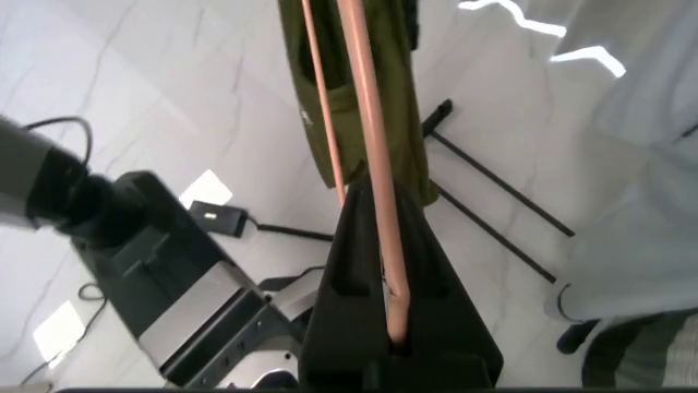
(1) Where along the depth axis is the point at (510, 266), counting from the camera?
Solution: 1.041 m
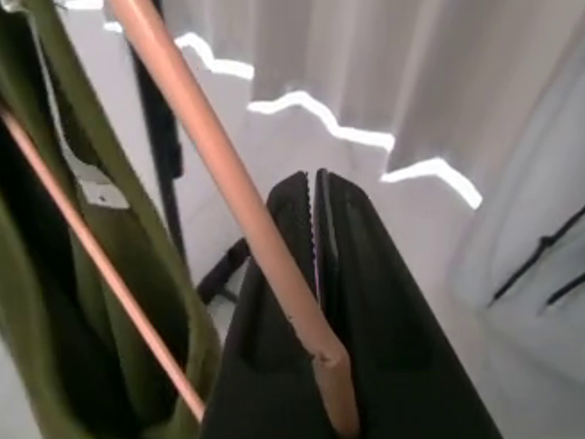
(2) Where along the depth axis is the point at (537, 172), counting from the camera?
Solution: 0.504 m
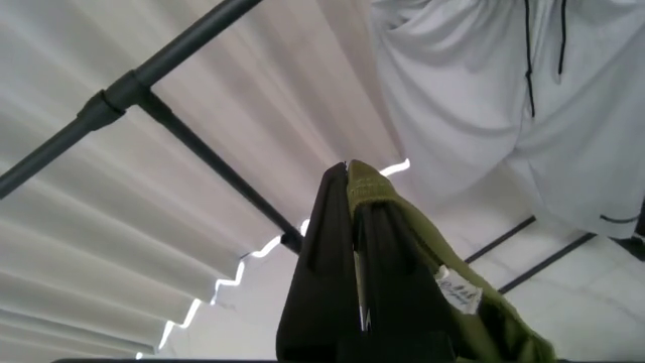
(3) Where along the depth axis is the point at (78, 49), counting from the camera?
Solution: 0.844 m
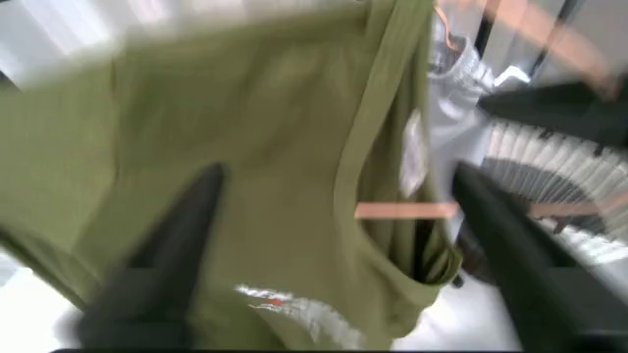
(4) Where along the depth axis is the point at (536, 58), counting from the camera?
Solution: 1.590 m
